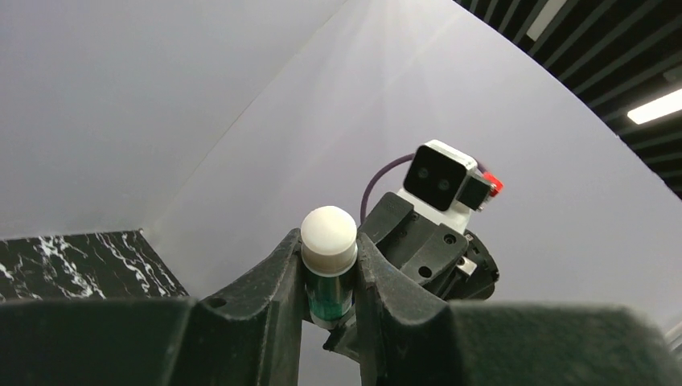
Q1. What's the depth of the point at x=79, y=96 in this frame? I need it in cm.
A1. Maybe 56.0 centimetres.

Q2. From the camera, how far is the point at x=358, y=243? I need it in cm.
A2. Depth: 12.5 centimetres.

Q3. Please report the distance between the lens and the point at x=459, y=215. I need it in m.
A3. Depth: 0.257 metres.

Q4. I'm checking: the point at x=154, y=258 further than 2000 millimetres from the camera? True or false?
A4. false

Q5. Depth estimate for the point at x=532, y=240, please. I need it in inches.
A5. I'd estimate 28.6 inches.

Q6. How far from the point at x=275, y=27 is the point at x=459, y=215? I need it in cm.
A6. About 69.8 centimetres.

